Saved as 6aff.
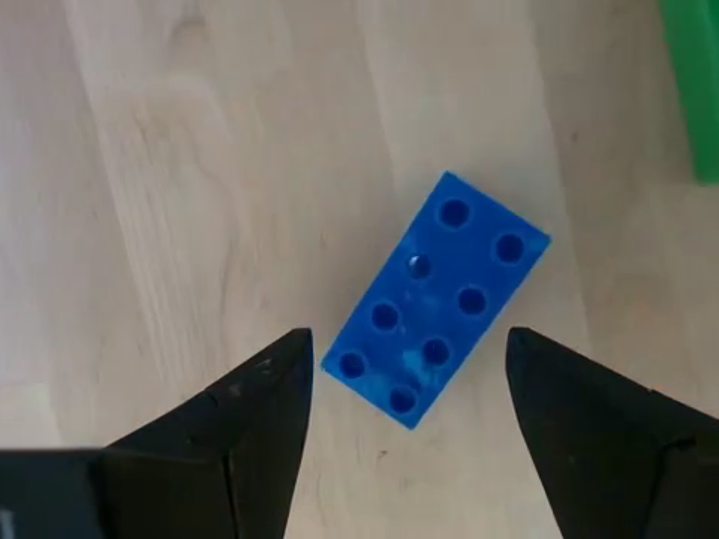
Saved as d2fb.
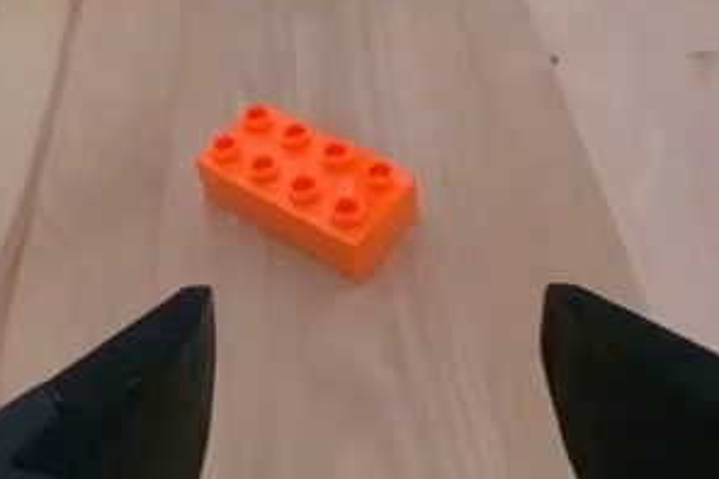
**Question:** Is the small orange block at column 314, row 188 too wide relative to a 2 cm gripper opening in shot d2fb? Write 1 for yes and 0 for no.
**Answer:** 1

